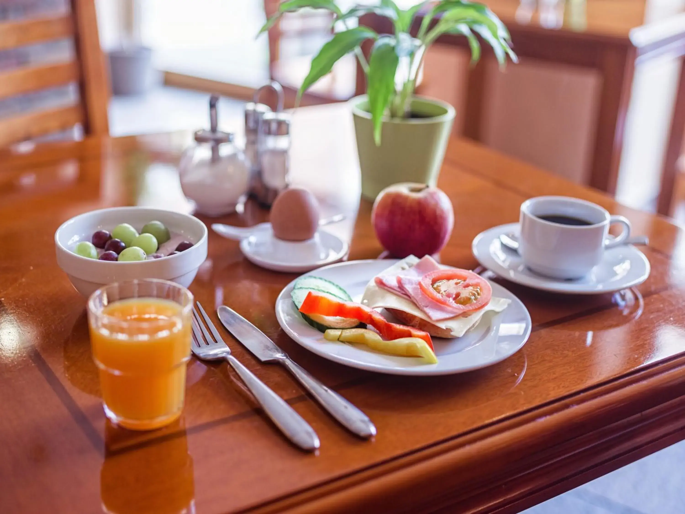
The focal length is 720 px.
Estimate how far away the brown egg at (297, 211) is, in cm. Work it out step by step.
Opposite edges: (294, 188), (294, 241)
Actual size ≈ 6.9 cm
Apparent size = 241 - 188 = 53 px
Distance from the camera = focal length · actual size / apparent size = 720 · 6.9 / 53 = 93.7 cm
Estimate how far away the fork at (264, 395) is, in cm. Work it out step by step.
Opposite edges: (193, 311), (316, 449)
Actual size ≈ 15.6 cm
Apparent size = √((316 - 193)² + (449 - 311)²) = 185 px
Distance from the camera = focal length · actual size / apparent size = 720 · 15.6 / 185 = 60.7 cm
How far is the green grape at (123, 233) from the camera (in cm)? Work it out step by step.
Opposite edges: (115, 227), (134, 239)
Actual size ≈ 2.6 cm
Apparent size = √((134 - 115)² + (239 - 227)²) = 22 px
Distance from the camera = focal length · actual size / apparent size = 720 · 2.6 / 22 = 85.1 cm
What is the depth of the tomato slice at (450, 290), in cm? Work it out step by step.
Opposite edges: (423, 276), (490, 300)
Actual size ≈ 7.3 cm
Apparent size = √((490 - 423)² + (300 - 276)²) = 71 px
Distance from the camera = focal length · actual size / apparent size = 720 · 7.3 / 71 = 74.0 cm
